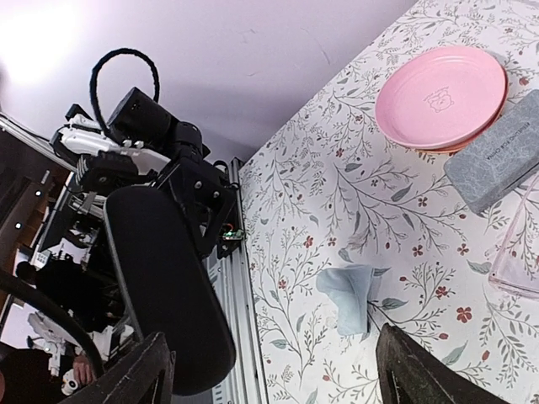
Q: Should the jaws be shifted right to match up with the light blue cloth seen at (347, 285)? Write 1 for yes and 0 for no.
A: 1
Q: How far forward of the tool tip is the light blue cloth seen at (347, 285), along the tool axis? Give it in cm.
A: That'd be 17.9cm.
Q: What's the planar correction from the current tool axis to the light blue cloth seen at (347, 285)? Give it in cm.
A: Go 8.7cm to the right and 13.5cm down.
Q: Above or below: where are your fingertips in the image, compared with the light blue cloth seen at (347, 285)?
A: The fingertips appear below the light blue cloth seen at (347, 285) in the image.
